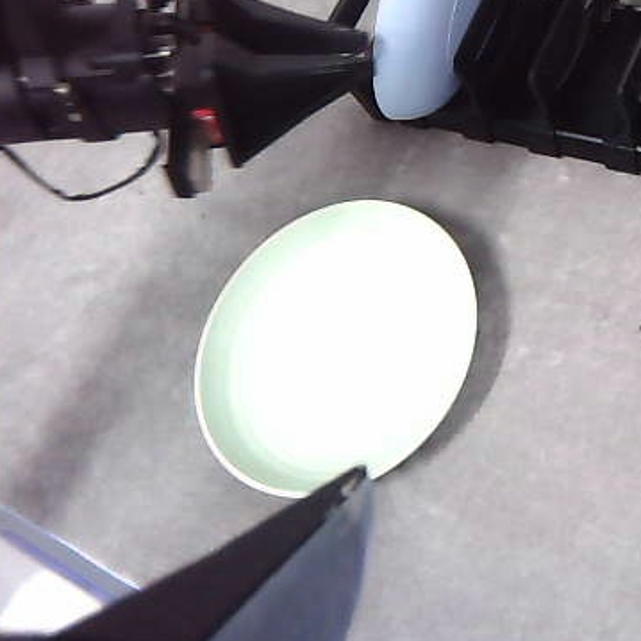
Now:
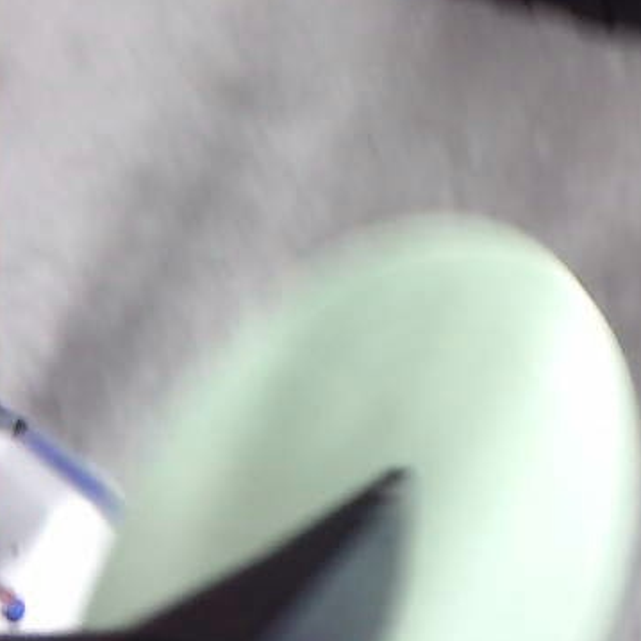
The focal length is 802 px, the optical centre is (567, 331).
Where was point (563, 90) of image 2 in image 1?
[523, 201]
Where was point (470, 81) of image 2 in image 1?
[446, 198]
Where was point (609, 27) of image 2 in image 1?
[559, 155]
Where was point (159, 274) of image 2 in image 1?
[157, 368]
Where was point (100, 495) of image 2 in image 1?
[80, 577]
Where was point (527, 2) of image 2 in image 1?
[493, 139]
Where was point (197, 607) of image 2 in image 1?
on the gripper
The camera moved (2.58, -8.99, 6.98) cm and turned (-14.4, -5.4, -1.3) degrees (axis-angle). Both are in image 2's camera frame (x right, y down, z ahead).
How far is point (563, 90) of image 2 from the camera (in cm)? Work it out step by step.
In image 1: (523, 201)
Lens distortion: small
Without the rotation = (523, 201) rotated by (14.4, 5.4, 1.3) degrees = (604, -20)
Shift in y = -20 - 90 = -110 px
Pixels from centre = -20 - 331 = -351 px
Depth = (focal length * move down - pixels from centre * move ahead) / shift = (802 * (-8.99) - (-351) * 6.98) / (-110) = (-7209.98 - (-2449.98)) / (-110) = -4760 / (-110) = 43.3 cm
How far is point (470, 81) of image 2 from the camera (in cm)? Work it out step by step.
In image 1: (446, 198)
Lens distortion: small
Without the rotation = (446, 198) rotated by (14.4, 5.4, 1.3) degrees = (522, -23)
Shift in y = -23 - 81 = -104 px
Pixels from centre = -23 - 331 = -354 px
Depth = (focal length * move down - pixels from centre * move ahead) / shift = (802 * (-8.99) - (-354) * 6.98) / (-104) = (-7209.98 - (-2470.92)) / (-104) = -4739.06 / (-104) = 45.6 cm
